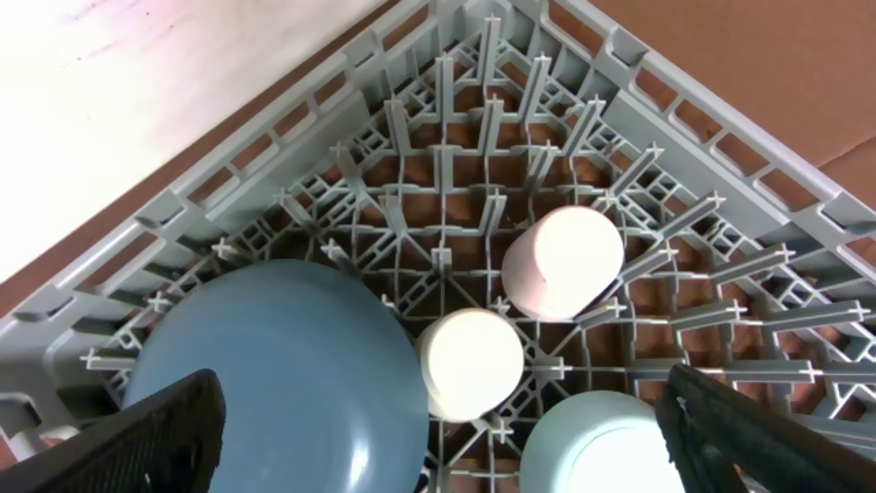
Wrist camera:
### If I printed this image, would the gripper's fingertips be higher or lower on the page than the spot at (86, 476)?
higher

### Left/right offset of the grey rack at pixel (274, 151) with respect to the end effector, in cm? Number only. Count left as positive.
12.9

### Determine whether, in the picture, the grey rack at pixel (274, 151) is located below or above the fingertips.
above

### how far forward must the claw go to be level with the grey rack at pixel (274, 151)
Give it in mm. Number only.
279

